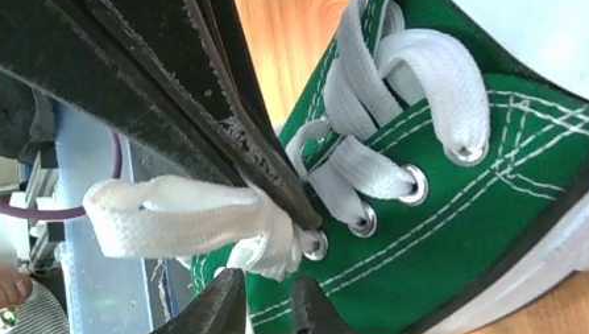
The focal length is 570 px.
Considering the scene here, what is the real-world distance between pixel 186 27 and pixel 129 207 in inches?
1.40

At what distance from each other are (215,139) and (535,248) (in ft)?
0.245

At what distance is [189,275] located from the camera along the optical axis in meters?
0.380

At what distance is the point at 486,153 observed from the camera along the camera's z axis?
121mm

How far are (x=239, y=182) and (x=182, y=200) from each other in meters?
0.018

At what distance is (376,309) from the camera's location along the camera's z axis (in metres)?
0.152

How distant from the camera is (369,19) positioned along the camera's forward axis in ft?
0.460

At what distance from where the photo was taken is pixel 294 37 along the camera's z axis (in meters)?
0.260

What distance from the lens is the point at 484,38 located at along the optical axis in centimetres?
11.7

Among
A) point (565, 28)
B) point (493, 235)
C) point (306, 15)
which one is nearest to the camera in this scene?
point (565, 28)

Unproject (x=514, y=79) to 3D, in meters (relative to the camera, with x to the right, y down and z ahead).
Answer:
(0.043, -0.017, 0.112)

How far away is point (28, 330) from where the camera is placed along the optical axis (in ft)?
2.936

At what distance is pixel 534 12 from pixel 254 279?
9.8cm

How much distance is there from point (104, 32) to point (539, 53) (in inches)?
3.19

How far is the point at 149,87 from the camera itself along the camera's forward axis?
11.4 centimetres

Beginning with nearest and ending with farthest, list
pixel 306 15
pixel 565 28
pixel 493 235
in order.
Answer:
pixel 565 28 < pixel 493 235 < pixel 306 15

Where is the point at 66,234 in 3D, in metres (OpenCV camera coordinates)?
(-0.322, 0.095, 0.788)

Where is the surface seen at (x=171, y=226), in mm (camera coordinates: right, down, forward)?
(-24, 12, 110)

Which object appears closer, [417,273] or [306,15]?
[417,273]

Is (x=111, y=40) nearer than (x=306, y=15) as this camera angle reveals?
Yes

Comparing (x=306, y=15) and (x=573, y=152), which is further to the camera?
(x=306, y=15)

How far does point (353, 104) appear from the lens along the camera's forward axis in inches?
5.66

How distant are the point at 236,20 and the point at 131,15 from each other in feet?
0.182
